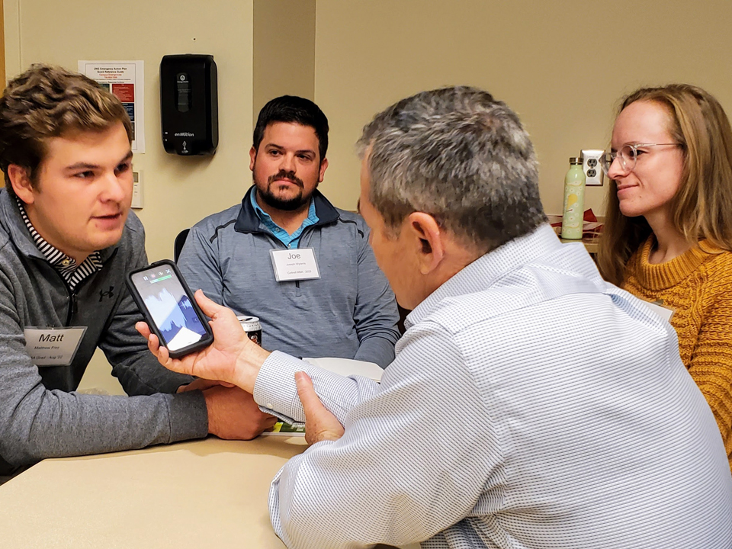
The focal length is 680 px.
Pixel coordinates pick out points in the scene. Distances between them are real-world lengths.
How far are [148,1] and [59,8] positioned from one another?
1.39 ft

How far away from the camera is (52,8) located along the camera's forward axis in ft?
9.48

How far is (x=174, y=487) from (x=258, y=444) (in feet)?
0.76

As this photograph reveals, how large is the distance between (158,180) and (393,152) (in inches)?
87.1

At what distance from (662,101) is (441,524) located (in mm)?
1328

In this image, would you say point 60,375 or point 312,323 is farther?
point 312,323

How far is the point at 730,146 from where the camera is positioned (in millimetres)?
1719

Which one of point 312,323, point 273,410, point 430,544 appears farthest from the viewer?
point 312,323

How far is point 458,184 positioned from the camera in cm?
92

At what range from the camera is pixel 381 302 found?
257cm

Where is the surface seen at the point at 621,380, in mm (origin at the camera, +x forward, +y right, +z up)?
(847, 310, -130)

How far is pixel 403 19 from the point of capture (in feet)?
11.1

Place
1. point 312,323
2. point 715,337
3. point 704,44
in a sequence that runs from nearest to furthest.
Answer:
point 715,337, point 312,323, point 704,44

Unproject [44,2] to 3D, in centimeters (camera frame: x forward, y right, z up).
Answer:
(289, -141, 120)

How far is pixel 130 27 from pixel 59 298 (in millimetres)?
1799

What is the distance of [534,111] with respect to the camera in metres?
3.33

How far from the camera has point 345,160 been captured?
353cm

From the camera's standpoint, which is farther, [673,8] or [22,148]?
[673,8]

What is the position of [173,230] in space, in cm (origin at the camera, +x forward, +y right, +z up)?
(297, -86, 20)

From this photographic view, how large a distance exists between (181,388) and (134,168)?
178cm

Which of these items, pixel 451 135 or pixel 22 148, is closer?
pixel 451 135

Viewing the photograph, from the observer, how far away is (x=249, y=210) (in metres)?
2.56

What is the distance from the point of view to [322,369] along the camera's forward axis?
4.40 ft
